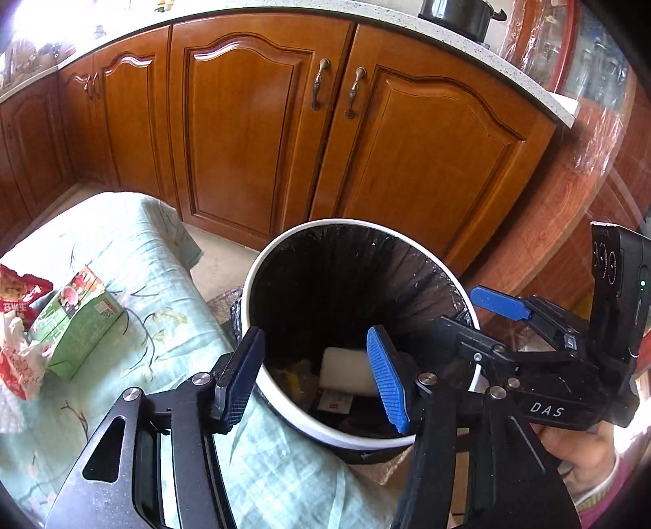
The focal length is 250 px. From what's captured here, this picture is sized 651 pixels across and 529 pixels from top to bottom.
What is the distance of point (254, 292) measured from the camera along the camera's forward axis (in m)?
0.168

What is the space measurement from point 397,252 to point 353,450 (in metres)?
0.188

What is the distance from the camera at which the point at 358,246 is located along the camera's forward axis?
24.7cm

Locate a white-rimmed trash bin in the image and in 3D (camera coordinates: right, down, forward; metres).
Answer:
[252,280], at (-0.041, 0.009, 0.165)

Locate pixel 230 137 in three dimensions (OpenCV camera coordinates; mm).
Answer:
(-197, -311, 520)

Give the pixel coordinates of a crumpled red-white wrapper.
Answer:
(20,366)

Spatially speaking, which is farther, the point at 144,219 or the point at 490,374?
the point at 144,219

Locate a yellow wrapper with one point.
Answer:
(293, 376)

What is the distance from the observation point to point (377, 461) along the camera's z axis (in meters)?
0.152

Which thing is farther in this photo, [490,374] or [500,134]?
[500,134]

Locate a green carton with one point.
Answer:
[77, 318]

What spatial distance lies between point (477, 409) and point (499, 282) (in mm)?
610

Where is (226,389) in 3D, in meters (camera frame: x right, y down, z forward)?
(-0.029, 0.040, 0.073)

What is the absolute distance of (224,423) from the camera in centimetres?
6.4

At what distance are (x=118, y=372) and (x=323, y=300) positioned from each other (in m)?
0.215

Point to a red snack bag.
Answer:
[20,291]

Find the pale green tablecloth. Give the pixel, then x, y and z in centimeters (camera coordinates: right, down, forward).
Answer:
(171, 358), at (-9.5, 6.1, 14.1)

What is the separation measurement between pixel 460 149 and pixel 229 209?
0.616 meters

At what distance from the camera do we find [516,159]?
346 millimetres

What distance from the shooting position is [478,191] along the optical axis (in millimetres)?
433

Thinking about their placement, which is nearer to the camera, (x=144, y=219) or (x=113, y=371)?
(x=113, y=371)

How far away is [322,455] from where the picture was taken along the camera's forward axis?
5.12 inches

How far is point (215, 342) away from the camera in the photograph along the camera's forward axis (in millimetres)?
162
